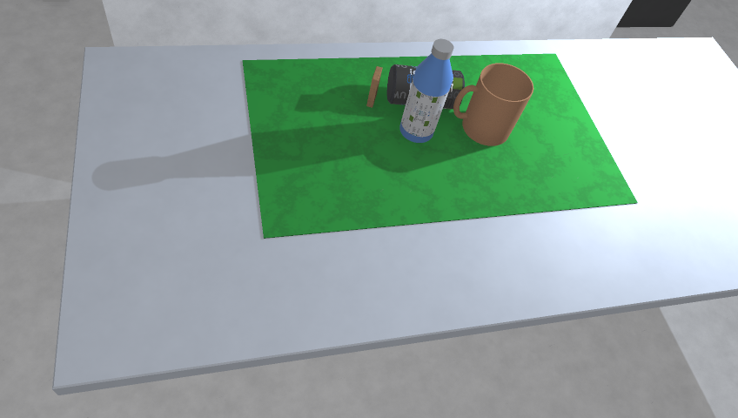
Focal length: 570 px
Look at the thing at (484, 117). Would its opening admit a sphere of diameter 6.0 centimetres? Yes
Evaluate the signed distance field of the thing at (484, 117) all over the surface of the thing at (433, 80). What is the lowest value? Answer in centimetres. 2.6 centimetres
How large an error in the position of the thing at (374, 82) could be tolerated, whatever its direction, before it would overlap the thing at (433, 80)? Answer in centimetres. 5.6 centimetres
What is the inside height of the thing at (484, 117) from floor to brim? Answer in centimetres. 10.4 centimetres
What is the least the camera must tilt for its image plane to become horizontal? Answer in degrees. 36°
